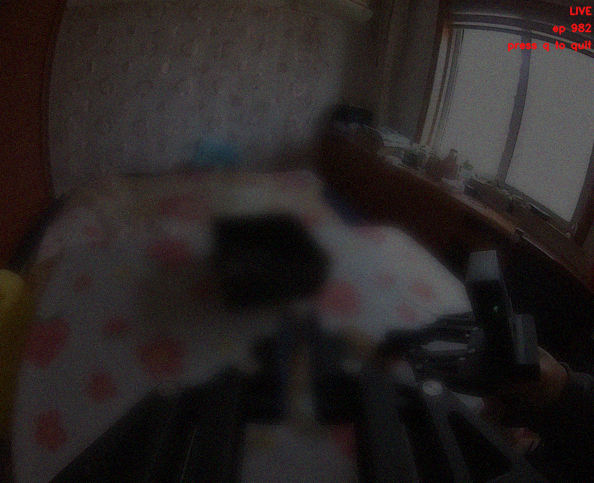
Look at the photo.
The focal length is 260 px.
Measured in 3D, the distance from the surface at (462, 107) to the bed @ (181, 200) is 2.07 m.
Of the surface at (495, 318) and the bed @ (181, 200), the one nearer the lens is the surface at (495, 318).
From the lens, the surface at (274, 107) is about 1.97 m away.
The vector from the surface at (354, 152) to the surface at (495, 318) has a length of 2.00 m.
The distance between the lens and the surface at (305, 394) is 0.21 m.
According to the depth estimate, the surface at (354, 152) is 1.97 m from the camera.
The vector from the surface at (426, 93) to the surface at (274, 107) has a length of 1.26 m.
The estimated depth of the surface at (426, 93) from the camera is 1.66 m.
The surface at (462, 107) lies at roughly 1.55 m from the camera.
